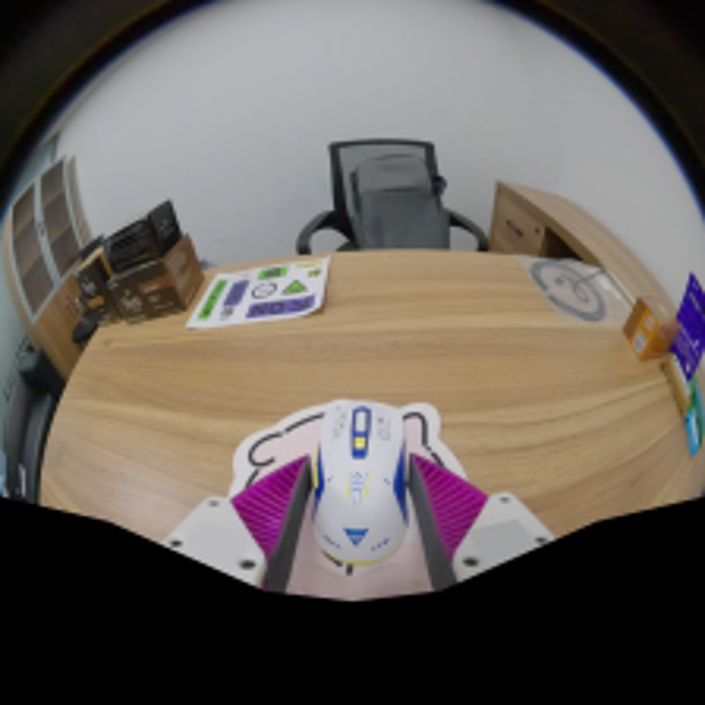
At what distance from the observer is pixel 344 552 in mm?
140

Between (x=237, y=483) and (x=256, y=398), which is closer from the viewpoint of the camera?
(x=237, y=483)

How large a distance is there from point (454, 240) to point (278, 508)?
1704 mm

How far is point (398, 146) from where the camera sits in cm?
85.3

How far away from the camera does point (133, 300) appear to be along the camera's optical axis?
0.336 metres

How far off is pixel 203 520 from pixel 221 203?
172.2 cm

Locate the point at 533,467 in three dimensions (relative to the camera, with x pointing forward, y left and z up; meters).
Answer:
(0.179, -0.152, -0.097)

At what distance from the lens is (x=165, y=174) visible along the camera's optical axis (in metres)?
1.107

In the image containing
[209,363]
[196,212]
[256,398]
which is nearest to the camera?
[256,398]

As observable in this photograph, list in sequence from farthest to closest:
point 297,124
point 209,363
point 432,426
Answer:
point 297,124
point 209,363
point 432,426

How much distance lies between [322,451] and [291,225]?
1549 millimetres

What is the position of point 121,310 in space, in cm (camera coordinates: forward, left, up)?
(34.3, 40.3, 7.3)

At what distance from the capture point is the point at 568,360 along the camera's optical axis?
0.815 feet

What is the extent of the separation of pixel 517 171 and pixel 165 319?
1.729 meters

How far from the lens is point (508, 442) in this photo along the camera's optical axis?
0.654 ft

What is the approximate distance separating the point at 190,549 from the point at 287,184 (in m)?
1.593

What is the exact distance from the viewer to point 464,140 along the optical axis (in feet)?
3.349

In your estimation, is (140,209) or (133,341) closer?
(133,341)

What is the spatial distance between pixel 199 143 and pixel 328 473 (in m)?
1.747

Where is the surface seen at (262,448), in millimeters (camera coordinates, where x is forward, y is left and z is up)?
(214, 76, -82)

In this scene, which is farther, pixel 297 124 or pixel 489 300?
pixel 297 124

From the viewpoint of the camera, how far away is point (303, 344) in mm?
299

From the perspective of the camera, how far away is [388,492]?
0.151 meters
